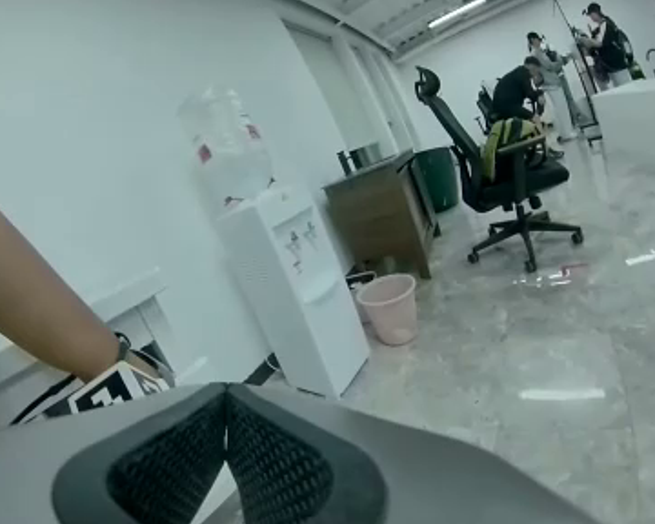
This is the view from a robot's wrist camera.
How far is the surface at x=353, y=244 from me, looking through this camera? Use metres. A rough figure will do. I'd say 1.99 metres.
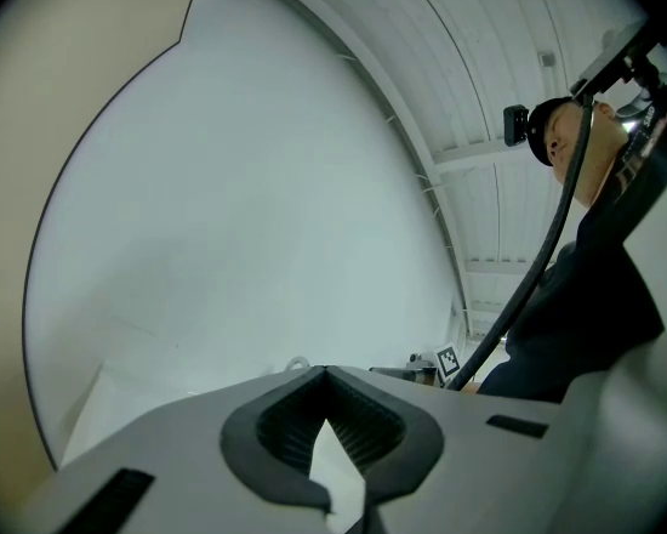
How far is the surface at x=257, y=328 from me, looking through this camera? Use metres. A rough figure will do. I'd say 0.56 metres.
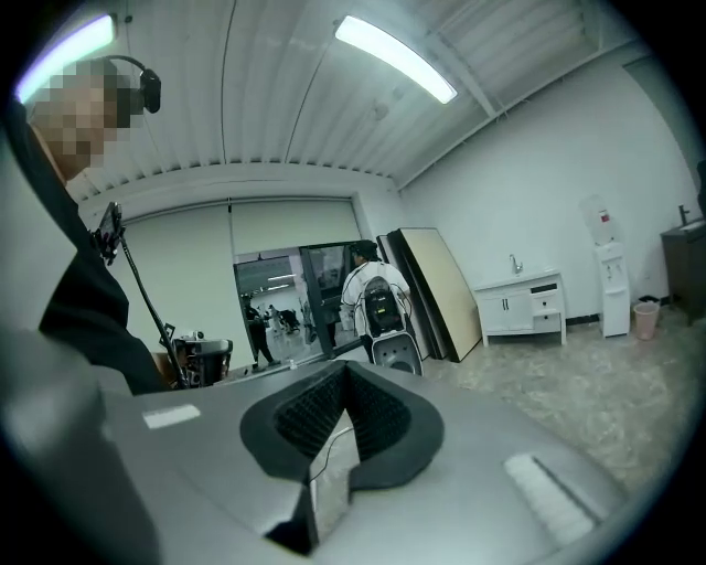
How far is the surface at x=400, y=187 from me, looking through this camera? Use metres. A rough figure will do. I'd say 2.80 metres.
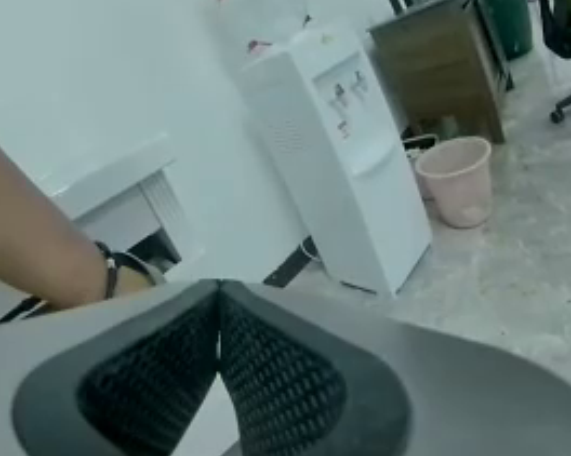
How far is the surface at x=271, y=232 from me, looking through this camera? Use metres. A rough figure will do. I'd say 1.34 metres.
